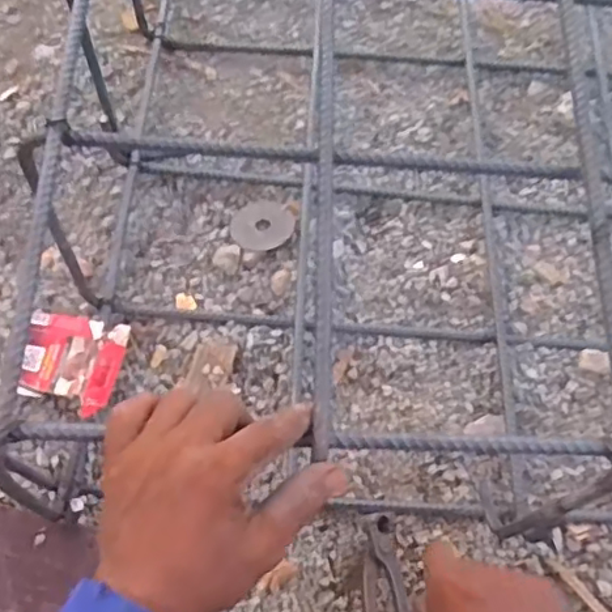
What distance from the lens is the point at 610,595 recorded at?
0.639 metres

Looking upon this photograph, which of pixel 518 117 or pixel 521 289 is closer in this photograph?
pixel 521 289

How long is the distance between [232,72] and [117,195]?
19.9 centimetres

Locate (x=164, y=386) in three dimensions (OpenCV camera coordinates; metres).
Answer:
(-0.132, 0.075, 0.686)

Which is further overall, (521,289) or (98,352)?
(521,289)

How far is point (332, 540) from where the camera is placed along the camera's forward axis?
0.642 metres

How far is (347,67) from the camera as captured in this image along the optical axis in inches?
33.84

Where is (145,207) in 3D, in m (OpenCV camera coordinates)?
(-0.164, -0.101, 0.763)

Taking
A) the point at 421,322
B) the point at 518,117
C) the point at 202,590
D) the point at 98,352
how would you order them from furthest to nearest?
the point at 518,117, the point at 421,322, the point at 98,352, the point at 202,590

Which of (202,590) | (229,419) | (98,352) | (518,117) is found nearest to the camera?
(202,590)

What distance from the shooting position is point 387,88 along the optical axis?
2.792ft

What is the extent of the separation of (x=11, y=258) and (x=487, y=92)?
1.782 feet

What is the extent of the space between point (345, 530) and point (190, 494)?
1.082 ft

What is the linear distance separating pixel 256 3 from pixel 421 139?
0.876ft

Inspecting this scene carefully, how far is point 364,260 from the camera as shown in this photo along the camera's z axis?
764mm

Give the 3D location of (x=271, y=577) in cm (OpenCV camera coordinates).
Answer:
(-2.9, 23.0, 62.0)

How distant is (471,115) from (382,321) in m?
0.259

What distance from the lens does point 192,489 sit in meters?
0.348

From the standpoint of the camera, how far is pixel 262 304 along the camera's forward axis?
0.737m

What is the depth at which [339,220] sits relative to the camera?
0.779m

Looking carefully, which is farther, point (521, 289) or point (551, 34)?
point (551, 34)

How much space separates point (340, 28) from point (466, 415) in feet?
1.591

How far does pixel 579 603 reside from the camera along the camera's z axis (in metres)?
0.636
